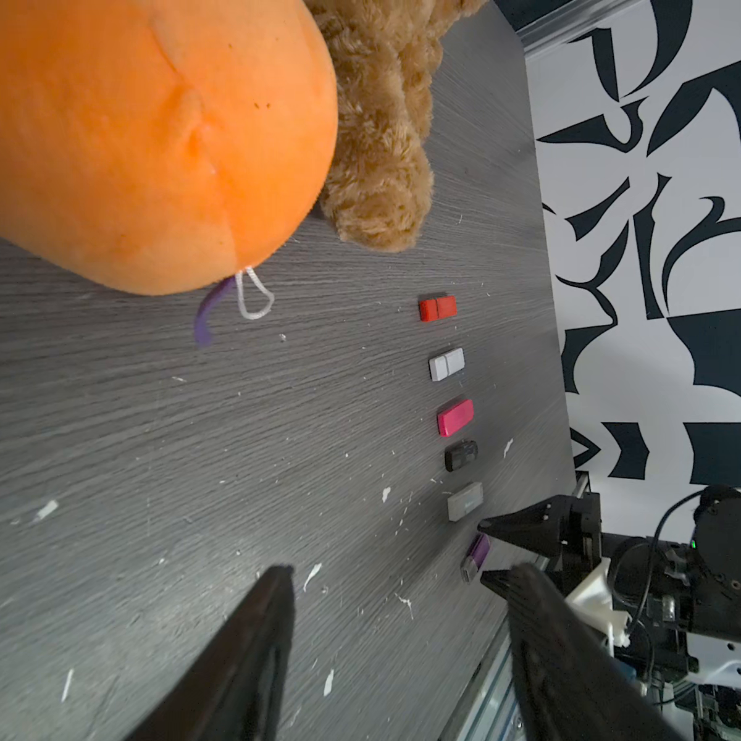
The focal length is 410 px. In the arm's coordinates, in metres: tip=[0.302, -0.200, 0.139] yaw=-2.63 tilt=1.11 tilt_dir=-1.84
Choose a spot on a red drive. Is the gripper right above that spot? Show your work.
Red drive: pixel (437, 309)
Where the gripper would land: (145, 535)
Offset right in the picture ≈ 0.218 m
Offset up in the picture ≈ 0.146 m
Picture right, in the arm's axes = (cos(yaw), sin(yaw)) = (cos(-2.63), sin(-2.63)) = (-0.872, -0.490)
Picture up, in the arm's axes = (-sin(yaw), cos(yaw)) = (0.490, -0.872)
Move = offset right × picture right + offset up × picture up = 0.218 × (-0.872, -0.490) + 0.146 × (0.490, -0.872) = (-0.119, -0.234) m
New position = tip + move = (0.302, -0.200) + (-0.119, -0.234) = (0.183, -0.434) m
Length of the move = √((-0.119)² + (-0.234)²) = 0.263 m
Lined up (within 0.02 m)? 0.263 ≥ 0.02, so no
